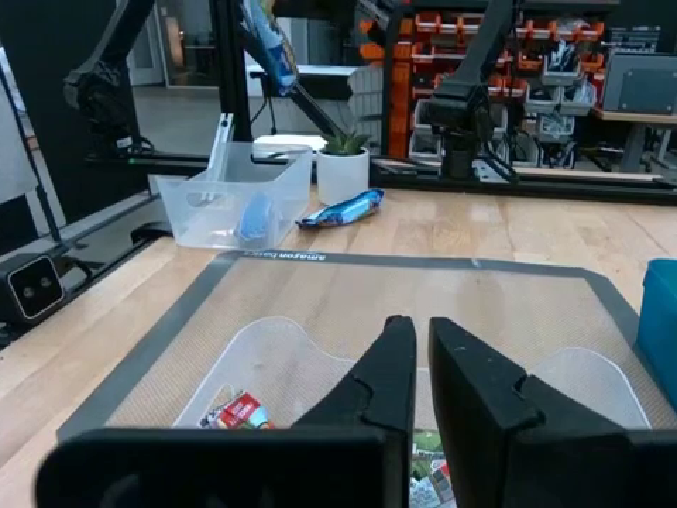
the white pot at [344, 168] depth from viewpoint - 25.4 inches
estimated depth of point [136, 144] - 33.6 inches
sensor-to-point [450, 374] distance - 3.1 inches
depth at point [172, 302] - 17.5 inches
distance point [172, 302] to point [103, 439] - 17.0 inches
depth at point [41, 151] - 98.2 inches
